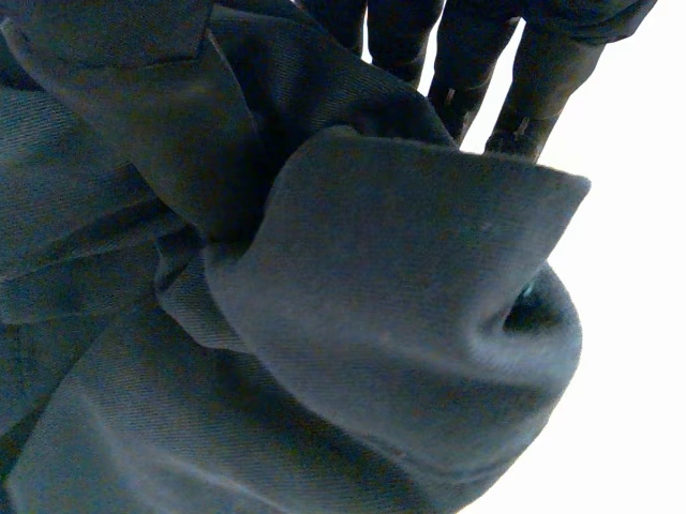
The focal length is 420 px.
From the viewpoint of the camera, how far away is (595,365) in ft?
1.700

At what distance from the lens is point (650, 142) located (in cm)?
61.4

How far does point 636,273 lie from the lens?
1.818ft

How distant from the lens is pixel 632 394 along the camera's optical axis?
50.9 cm

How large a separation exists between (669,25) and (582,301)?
1.646ft

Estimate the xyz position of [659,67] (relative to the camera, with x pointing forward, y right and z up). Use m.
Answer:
(0.653, 0.500, 0.290)

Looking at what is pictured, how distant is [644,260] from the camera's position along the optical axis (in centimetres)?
56.0

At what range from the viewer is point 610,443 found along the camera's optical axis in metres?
0.492

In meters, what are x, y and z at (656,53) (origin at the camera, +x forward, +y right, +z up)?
(0.661, 0.501, 0.317)

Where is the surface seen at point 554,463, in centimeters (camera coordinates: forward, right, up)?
(48.5, 25.0, -24.3)

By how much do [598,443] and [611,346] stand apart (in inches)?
4.66

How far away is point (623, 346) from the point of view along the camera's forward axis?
52.6 centimetres

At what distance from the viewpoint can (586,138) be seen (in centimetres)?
61.2

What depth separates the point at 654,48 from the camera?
66.3cm

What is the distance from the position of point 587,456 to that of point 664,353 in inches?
6.52

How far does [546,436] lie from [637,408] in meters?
0.120

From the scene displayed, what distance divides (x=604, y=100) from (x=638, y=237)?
220mm

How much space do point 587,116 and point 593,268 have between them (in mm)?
237
